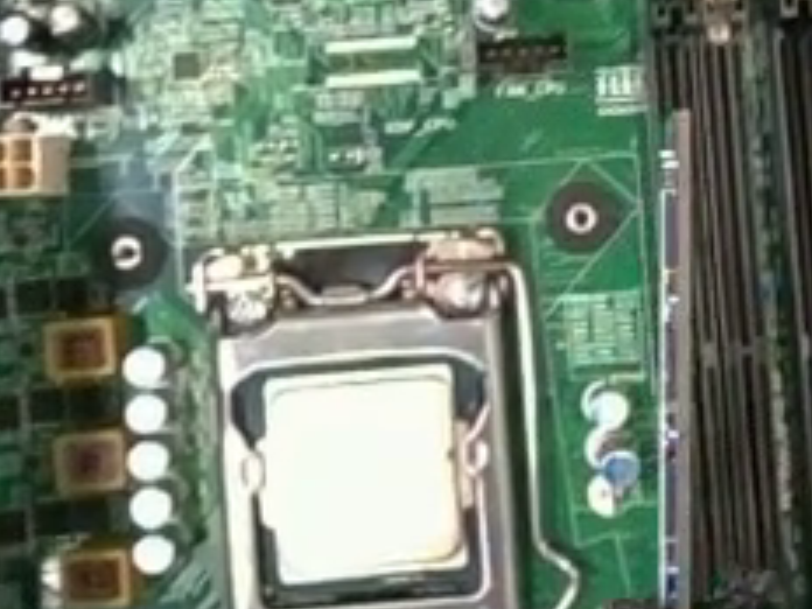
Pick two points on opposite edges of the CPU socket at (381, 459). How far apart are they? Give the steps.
Real size ~ 4.6 cm
Opposite edges: (226, 475), (515, 447)
Size in the image = sqrt((515 - 226)**2 + (475 - 447)**2) = 290 px
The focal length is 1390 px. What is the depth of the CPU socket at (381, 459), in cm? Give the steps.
Depth = focal length * real size / size in the image = 1390 * 4.6 / 290 = 22.0 cm
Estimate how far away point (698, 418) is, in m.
0.22
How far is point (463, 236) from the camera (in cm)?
22.7
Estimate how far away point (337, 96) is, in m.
0.23
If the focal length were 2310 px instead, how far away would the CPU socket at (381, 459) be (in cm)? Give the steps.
Depth = focal length * real size / size in the image = 2310 * 4.6 / 290 = 36.6 cm
